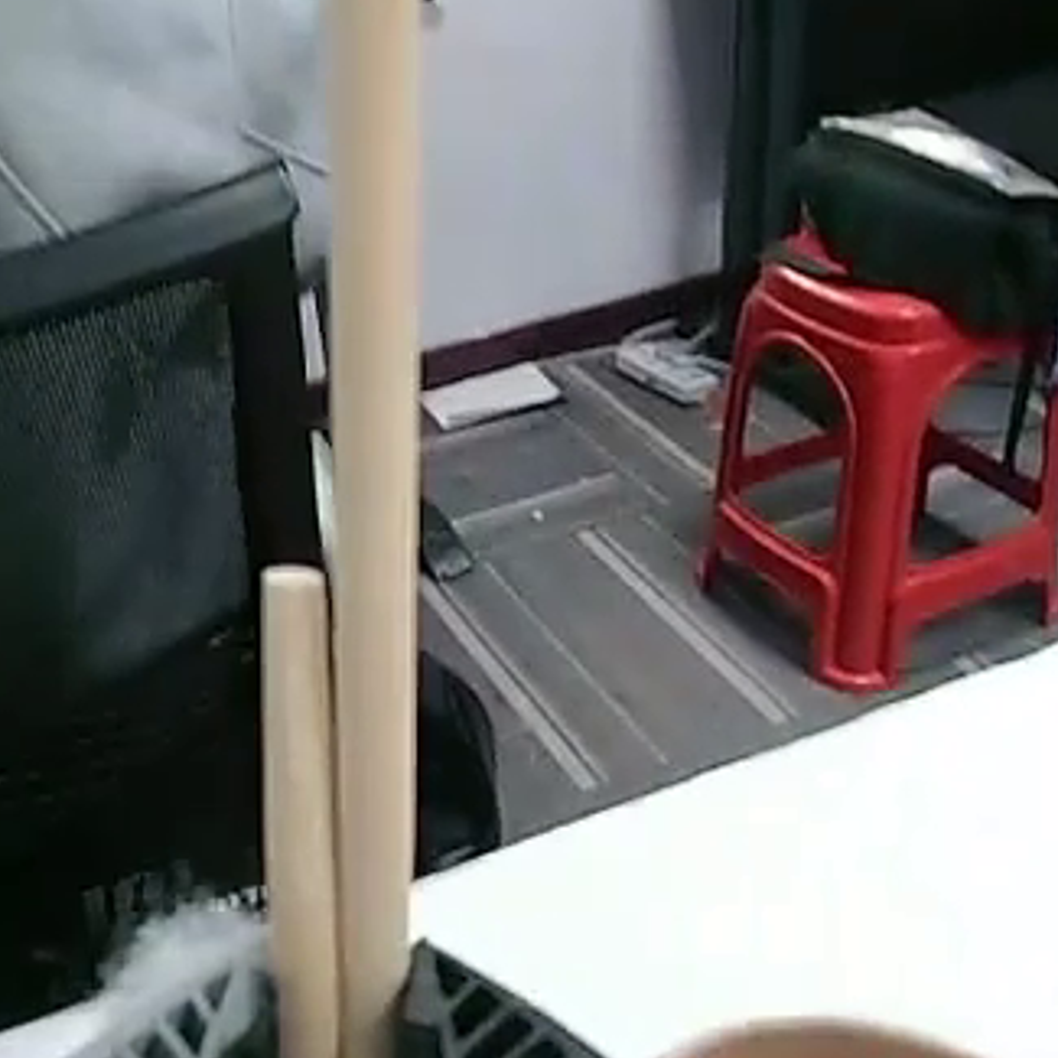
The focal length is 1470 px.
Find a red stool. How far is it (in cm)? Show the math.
Position in the image: (887, 346)
Endpoints: (864, 688), (924, 302)
Span in the image = √((924 − 864)² + (688 − 302)²) = 391 px
Actual span ≈ 46.5 cm
Distance = focal length × actual span ÷ span in the image = 1470 × 46.5 ÷ 391 = 174.8 cm
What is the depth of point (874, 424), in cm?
166.8
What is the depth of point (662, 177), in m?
2.63
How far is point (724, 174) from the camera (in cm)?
266.2
